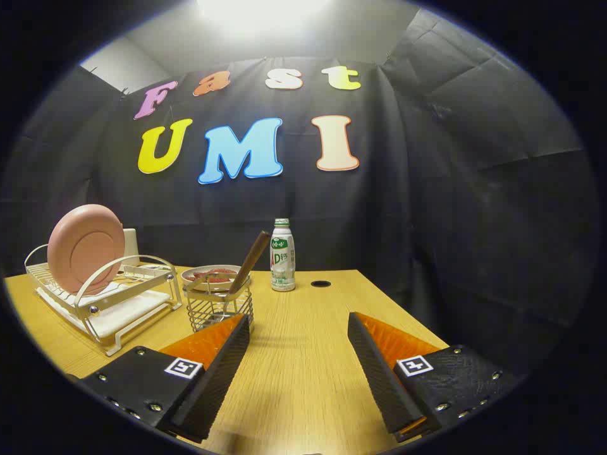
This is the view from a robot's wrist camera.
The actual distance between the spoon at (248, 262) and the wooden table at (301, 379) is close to 18 cm.
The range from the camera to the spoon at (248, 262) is 25 cm.
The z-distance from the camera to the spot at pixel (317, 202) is 75 cm.
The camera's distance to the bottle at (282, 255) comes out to 49 cm.
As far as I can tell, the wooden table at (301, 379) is 17 cm from the camera.
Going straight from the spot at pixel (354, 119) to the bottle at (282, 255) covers 75 cm.
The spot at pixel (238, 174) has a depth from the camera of 76 cm.
